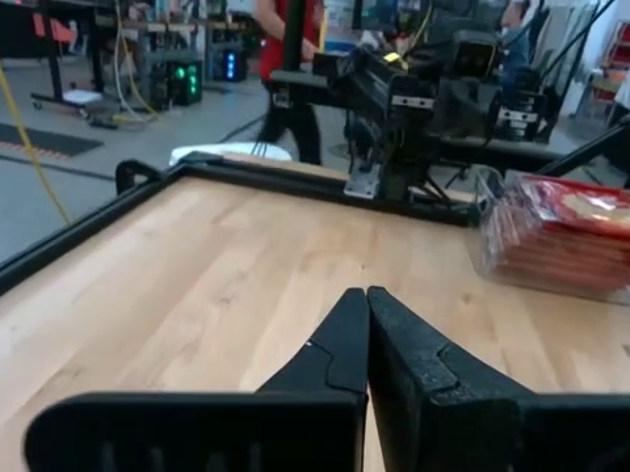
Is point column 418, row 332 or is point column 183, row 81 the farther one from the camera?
point column 183, row 81
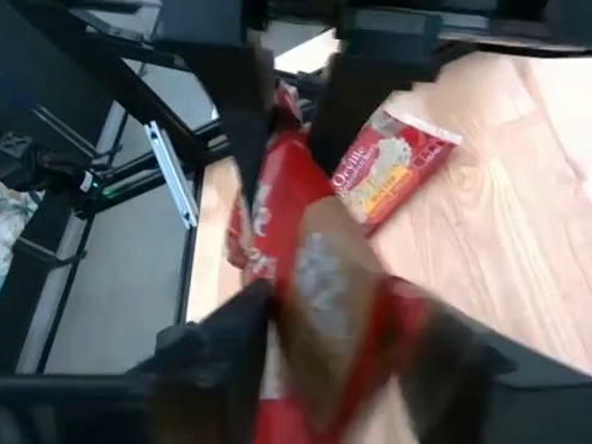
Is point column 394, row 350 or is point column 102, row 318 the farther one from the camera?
point column 102, row 318
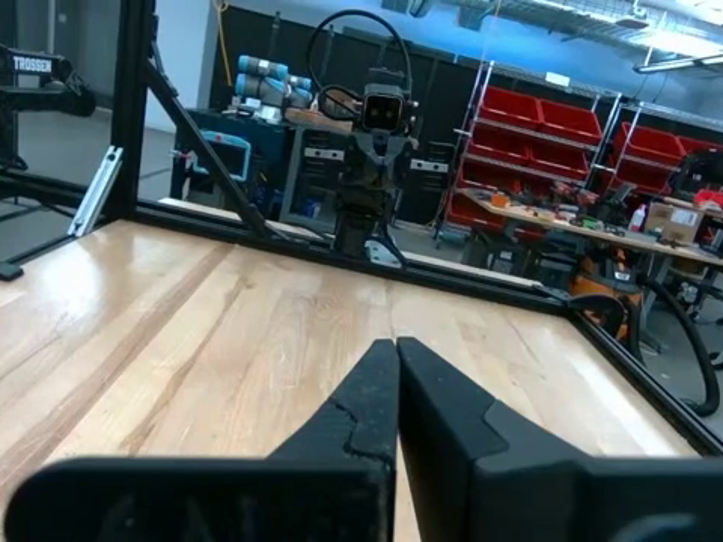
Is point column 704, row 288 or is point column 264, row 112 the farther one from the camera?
point column 704, row 288
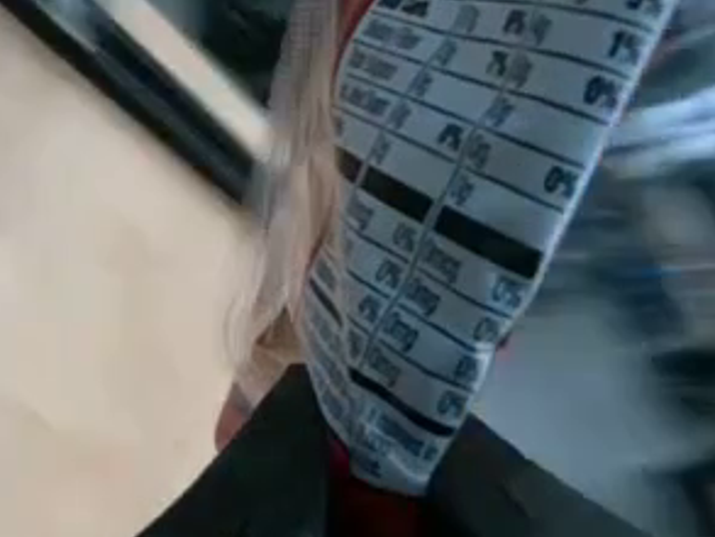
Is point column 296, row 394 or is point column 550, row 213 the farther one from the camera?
point column 296, row 394
